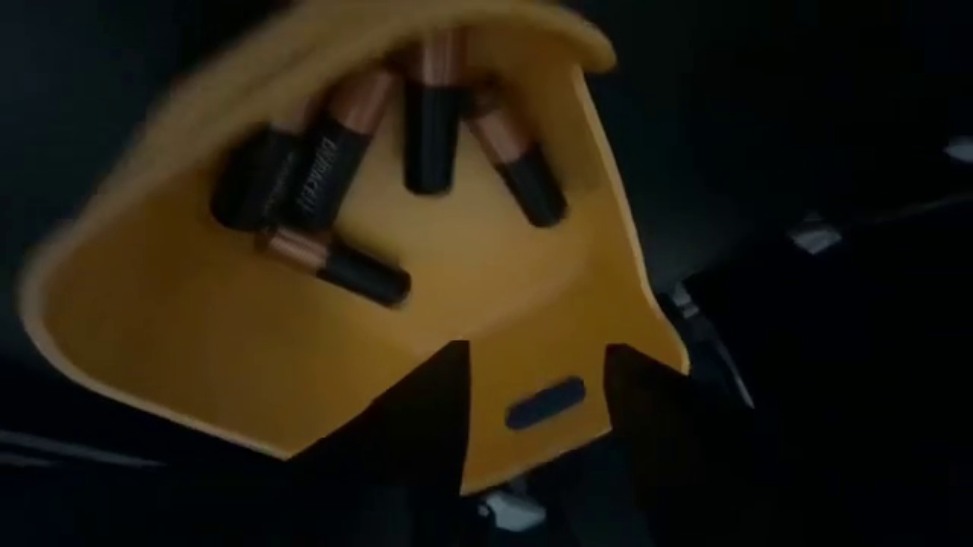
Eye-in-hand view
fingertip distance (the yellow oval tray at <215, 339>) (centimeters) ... 7.9
